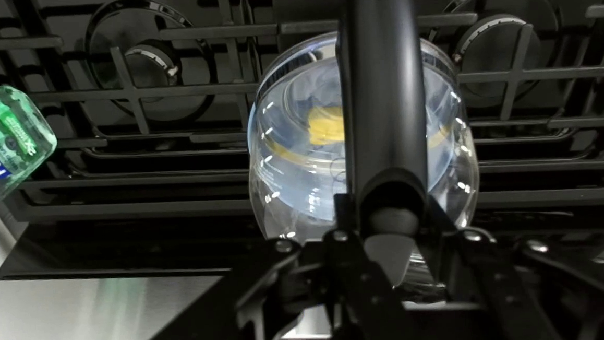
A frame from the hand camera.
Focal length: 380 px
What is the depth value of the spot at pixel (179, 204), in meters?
0.440
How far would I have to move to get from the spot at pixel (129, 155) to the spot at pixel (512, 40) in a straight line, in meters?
0.414
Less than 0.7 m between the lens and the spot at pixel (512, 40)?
yes
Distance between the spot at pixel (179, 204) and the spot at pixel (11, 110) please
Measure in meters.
0.175
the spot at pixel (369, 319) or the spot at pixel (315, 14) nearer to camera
spot at pixel (369, 319)
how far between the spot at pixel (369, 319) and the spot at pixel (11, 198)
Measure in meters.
0.513
